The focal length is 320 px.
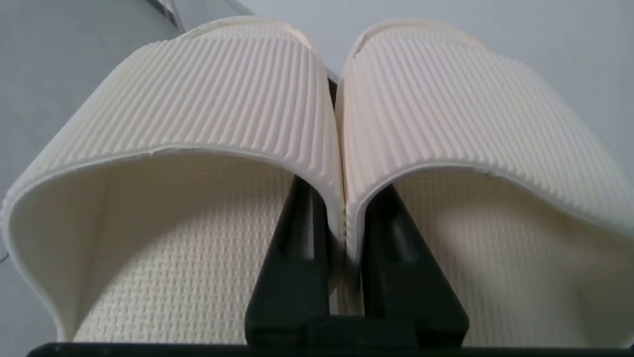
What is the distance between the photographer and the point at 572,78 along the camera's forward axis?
1.156ft

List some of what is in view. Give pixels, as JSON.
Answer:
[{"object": "white slippers", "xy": [228, 148]}]

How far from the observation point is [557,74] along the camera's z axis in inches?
14.03

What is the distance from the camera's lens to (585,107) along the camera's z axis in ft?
1.177

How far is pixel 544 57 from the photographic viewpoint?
0.354 m
